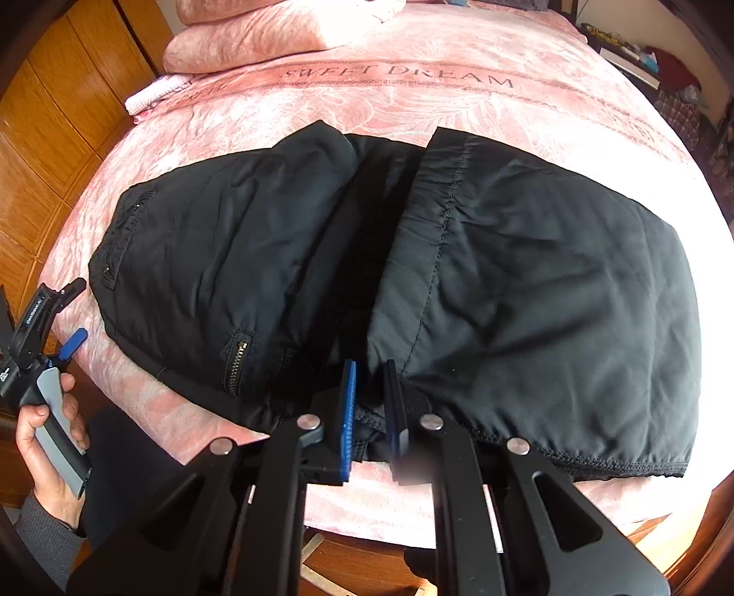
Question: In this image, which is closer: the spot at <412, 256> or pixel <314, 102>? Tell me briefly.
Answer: The closer one is the spot at <412, 256>.

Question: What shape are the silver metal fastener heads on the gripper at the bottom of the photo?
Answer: round

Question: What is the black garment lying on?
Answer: The black garment is lying on a bed with a pink cover.

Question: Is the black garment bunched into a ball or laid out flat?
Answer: laid out flat

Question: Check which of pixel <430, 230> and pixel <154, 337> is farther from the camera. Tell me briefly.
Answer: I think pixel <154, 337>.

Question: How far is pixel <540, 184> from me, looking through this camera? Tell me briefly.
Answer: Close to 14.6 cm.

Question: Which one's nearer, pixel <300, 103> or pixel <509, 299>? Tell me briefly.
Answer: That would be pixel <509, 299>.

